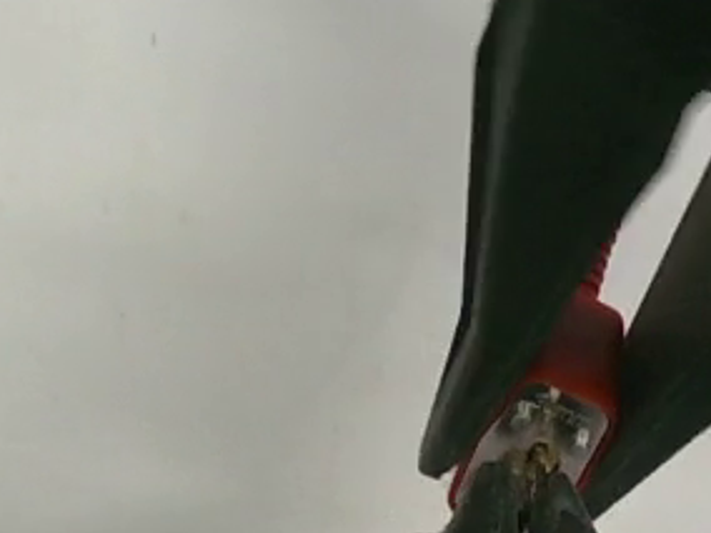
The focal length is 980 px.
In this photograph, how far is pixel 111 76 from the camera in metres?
0.321

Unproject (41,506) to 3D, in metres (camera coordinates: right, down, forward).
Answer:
(-0.084, 0.065, 0.277)

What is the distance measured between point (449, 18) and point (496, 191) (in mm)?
291

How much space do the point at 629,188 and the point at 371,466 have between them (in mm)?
233

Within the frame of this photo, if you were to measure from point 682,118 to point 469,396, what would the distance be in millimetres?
64

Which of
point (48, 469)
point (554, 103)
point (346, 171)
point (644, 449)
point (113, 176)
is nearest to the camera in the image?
point (554, 103)

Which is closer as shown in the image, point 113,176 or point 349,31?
point 113,176

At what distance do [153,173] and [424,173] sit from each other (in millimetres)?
100

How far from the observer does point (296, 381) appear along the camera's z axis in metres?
0.322

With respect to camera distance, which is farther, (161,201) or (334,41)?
(334,41)

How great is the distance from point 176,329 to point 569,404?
184 mm

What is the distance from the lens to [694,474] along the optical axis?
39.8cm

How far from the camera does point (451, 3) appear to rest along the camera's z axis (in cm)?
39.8

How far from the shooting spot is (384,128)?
0.366 m

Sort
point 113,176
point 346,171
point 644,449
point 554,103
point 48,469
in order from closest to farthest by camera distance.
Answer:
point 554,103
point 644,449
point 48,469
point 113,176
point 346,171

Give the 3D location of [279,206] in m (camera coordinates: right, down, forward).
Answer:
(-0.024, -0.019, 0.337)

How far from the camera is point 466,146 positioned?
0.383m

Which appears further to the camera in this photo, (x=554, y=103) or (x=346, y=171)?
(x=346, y=171)

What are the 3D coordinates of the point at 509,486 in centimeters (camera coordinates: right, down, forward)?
(2.1, 3.0, 13.0)

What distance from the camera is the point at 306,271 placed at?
33.5cm

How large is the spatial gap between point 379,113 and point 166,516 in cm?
16.1

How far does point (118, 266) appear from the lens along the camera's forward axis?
306mm

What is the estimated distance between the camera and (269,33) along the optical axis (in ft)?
1.156
